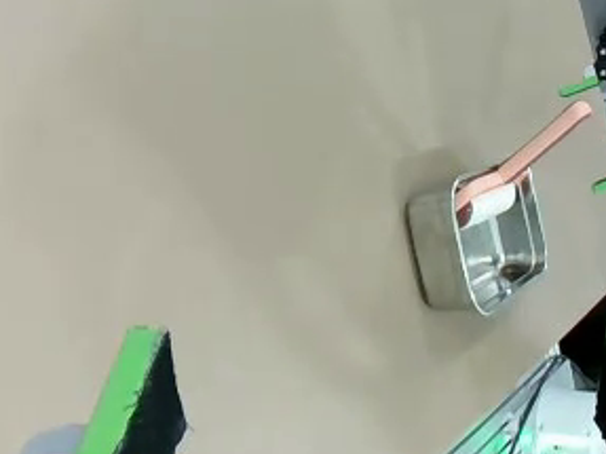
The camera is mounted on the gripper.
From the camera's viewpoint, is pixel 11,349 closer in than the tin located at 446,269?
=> Yep.
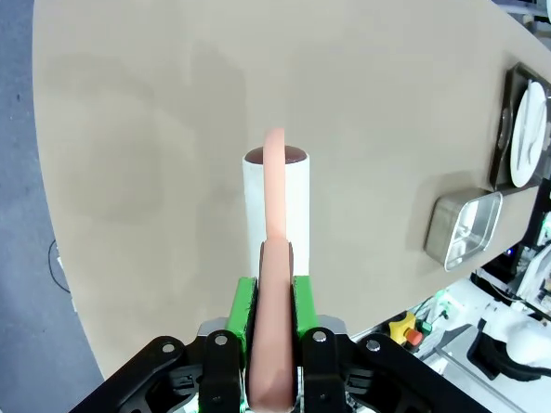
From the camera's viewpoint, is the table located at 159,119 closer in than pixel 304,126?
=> Yep.
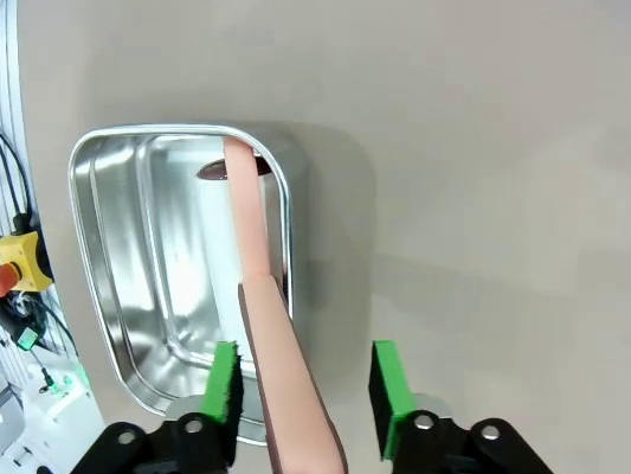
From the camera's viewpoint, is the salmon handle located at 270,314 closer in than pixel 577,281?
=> Yep.
